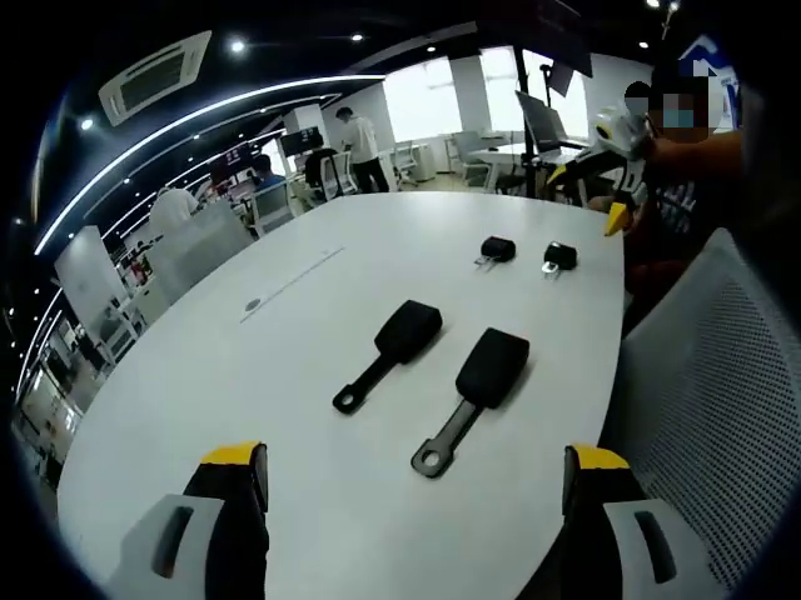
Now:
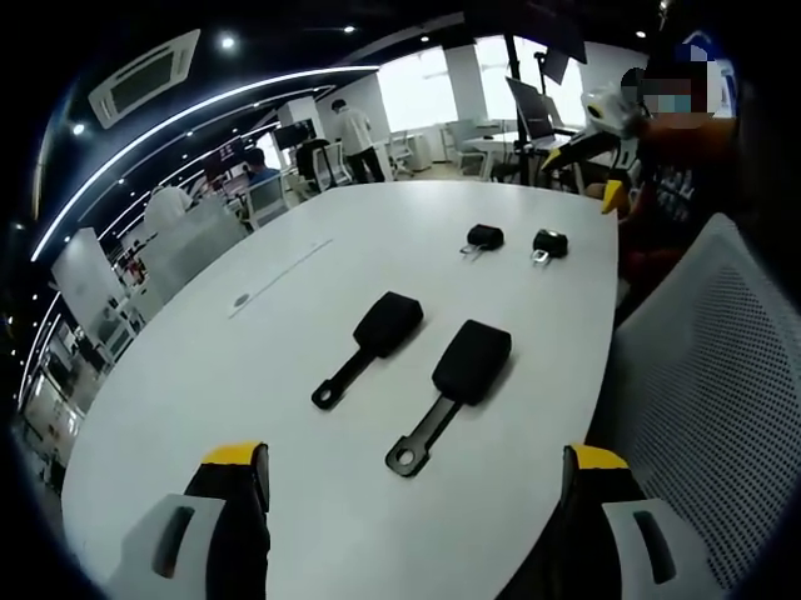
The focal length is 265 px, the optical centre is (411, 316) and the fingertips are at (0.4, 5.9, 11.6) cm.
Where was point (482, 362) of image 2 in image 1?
[503, 367]
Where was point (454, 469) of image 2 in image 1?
[479, 470]
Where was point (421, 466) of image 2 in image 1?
[446, 468]
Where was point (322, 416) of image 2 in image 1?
[343, 420]
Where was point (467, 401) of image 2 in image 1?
[488, 405]
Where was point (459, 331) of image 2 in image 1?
[481, 338]
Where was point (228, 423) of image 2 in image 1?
[241, 426]
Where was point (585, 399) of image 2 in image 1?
[596, 405]
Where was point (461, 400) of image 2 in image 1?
[482, 404]
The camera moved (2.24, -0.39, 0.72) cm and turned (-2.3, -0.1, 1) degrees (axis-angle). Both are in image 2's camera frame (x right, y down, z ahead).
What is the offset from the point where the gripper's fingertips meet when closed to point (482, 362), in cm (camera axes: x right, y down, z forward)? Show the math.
In image 1: (503, 367)
Lens distortion: too large to triangulate
Depth ≈ 21.7 cm
Right of the camera ≈ 6.0 cm
Down from the camera ≈ 3.9 cm
Offset = (right, down, depth) - fingertips = (6.0, 3.9, 21.7) - (0.4, 5.9, 11.6) = (5.6, -2.0, 10.1) cm
Would the fingertips close on that exact spot? no
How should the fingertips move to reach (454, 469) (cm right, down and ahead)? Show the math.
In image 1: (479, 470)
Lens distortion: too large to triangulate
Depth ≈ 17.9 cm
Right of the camera ≈ 3.4 cm
Down from the camera ≈ 11.9 cm
Offset = (right, down, depth) - fingertips = (3.4, 11.9, 17.9) - (0.4, 5.9, 11.6) = (3.0, 6.0, 6.3) cm
Would the fingertips close on that exact spot? no
